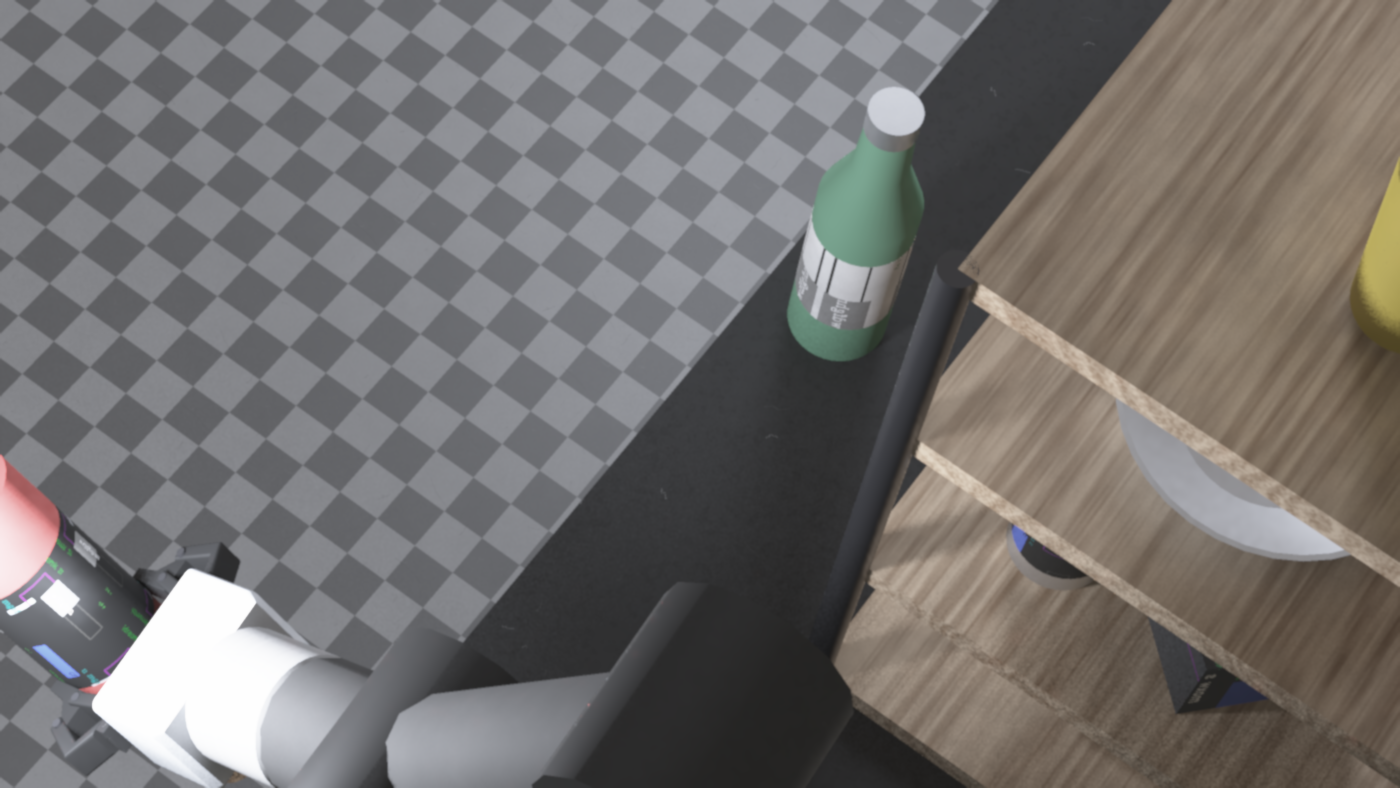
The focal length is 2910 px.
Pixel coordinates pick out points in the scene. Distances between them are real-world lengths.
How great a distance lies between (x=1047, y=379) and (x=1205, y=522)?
10.5 centimetres

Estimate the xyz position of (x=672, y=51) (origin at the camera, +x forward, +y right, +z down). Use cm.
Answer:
(269.5, -2.5, -31.8)

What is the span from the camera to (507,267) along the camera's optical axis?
8.454ft

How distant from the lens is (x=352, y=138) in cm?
262.1

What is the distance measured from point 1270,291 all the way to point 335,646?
1324 millimetres

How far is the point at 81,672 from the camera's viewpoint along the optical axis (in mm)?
1378

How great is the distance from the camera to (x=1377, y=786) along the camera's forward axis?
1.46 meters

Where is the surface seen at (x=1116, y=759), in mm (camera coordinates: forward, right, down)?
(1612, 231, 203)

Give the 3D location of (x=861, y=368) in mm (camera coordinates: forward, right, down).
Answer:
(1726, 96, -15)

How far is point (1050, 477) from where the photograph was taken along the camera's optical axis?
1.34 meters

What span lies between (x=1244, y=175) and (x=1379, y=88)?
0.08 metres

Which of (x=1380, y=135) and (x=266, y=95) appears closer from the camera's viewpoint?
(x=1380, y=135)

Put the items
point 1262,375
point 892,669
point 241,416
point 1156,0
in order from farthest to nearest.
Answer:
point 241,416, point 1156,0, point 892,669, point 1262,375

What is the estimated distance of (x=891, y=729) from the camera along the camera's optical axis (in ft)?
5.32

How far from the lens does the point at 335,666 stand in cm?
127.7

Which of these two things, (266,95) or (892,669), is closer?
(892,669)

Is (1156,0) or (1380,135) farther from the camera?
(1156,0)

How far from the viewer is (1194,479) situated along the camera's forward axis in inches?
52.79

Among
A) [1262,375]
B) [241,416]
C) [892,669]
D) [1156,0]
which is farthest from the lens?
[241,416]

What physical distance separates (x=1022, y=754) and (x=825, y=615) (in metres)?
0.16

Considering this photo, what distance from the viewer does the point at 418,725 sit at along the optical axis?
3.920ft

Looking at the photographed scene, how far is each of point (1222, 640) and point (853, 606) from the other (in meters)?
0.26

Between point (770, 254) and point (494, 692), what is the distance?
1.47 meters
